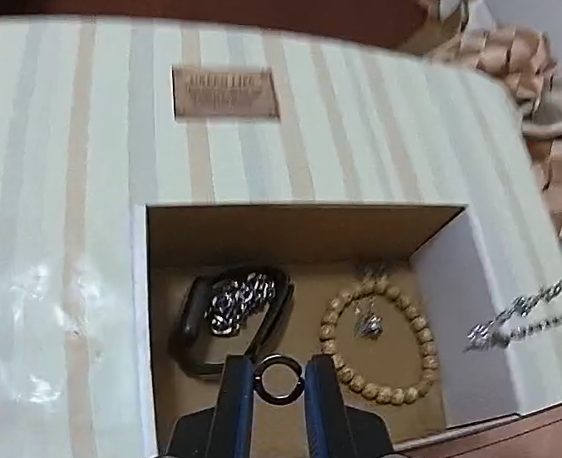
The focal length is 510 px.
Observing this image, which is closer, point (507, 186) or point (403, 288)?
point (403, 288)

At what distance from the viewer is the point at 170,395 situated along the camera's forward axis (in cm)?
25.3

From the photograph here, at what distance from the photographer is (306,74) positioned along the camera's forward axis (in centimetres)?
38.2

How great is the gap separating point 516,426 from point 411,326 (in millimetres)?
104

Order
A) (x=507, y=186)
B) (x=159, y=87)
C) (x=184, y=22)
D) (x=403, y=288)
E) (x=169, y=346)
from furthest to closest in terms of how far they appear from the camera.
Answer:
(x=184, y=22) → (x=507, y=186) → (x=159, y=87) → (x=403, y=288) → (x=169, y=346)

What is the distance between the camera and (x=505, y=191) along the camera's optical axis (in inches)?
15.14

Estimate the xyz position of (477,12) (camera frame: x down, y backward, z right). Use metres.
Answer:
(-0.426, -0.890, 0.388)

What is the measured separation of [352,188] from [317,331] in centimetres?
10.6

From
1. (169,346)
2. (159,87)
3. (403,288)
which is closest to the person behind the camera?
(169,346)

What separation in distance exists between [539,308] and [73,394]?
1.047ft

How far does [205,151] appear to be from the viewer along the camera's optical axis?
328mm

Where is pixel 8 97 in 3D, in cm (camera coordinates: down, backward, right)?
(-9.1, -30.9, -18.8)

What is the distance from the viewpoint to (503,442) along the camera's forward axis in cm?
28.8

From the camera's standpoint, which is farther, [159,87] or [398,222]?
[159,87]

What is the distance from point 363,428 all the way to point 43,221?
0.246 metres

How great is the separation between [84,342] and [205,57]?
8.85 inches

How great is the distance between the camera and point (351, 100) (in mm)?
382

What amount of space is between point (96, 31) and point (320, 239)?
23.8cm

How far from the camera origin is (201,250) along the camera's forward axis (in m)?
0.268

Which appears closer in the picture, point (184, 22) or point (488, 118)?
point (488, 118)

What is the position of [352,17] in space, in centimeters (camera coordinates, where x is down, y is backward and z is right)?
(-51.5, -116.0, 17.4)

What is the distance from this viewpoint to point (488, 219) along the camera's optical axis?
36.6cm

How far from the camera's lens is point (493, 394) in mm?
244
